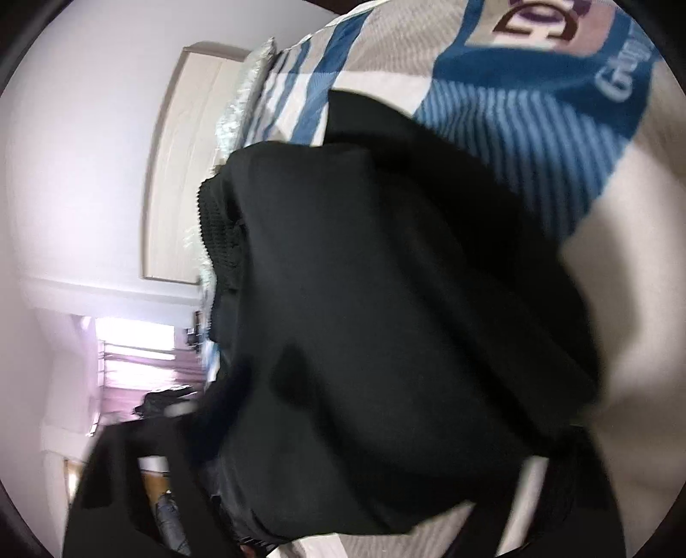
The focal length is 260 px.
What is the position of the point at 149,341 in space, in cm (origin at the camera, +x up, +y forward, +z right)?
(-101.6, 355.7, -345.5)

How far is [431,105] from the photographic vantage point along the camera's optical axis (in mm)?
131

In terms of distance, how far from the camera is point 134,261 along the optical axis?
162.6cm

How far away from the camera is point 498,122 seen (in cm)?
9.1

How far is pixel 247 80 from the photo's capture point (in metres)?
0.900

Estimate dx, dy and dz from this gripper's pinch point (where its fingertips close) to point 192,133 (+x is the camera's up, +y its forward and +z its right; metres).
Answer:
(0.982, 1.111, -0.969)

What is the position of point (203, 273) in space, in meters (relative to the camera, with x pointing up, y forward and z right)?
(0.068, 1.607, -0.979)

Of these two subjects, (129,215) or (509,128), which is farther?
(129,215)

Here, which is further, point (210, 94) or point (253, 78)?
point (210, 94)

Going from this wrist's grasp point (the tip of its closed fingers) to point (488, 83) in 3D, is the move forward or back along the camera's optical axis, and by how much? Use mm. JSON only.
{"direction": "back", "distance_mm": 37}

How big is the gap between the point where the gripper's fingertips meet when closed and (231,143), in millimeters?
1341

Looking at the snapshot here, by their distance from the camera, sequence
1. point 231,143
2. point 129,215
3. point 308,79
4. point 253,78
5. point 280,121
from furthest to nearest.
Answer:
point 129,215 → point 231,143 → point 253,78 → point 280,121 → point 308,79

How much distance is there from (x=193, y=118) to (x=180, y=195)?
1.782 feet

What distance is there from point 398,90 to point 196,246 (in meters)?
1.849

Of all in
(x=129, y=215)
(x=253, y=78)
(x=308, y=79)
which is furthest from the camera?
(x=129, y=215)

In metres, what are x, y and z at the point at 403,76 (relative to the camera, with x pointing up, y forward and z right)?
(0.161, 0.153, 0.045)

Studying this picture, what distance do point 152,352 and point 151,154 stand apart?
3852mm

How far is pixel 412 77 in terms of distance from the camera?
14.5 centimetres

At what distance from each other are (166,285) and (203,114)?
147.2cm

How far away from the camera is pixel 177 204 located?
150.0 cm

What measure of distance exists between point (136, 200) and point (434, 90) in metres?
2.017

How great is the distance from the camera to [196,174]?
4.688 feet

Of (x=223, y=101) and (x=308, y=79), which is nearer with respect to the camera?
(x=308, y=79)

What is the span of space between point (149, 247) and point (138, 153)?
746mm

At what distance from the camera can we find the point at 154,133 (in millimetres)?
1113

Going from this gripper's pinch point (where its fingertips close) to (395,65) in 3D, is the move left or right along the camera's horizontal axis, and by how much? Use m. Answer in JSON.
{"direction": "right", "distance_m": 0.041}

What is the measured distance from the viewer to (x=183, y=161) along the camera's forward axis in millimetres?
1331
